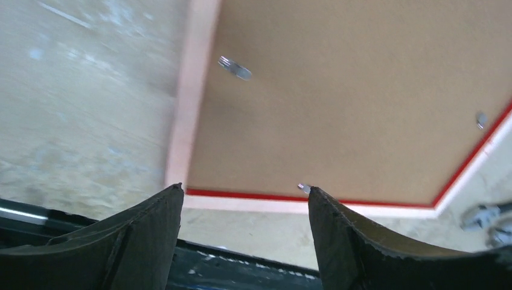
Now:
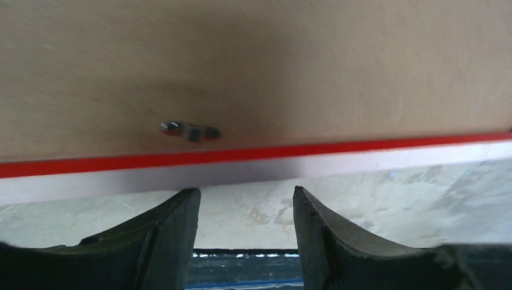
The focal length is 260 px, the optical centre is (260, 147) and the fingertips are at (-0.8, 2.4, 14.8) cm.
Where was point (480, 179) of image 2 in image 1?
[420, 233]
